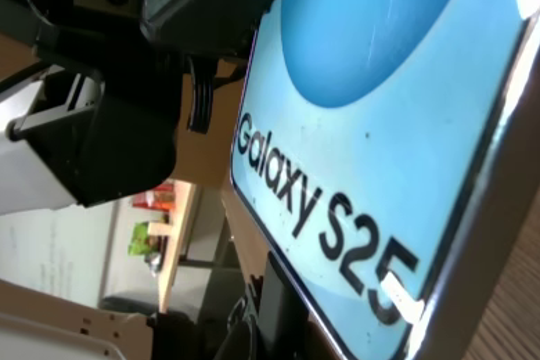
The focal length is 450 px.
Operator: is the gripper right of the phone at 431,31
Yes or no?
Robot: No.
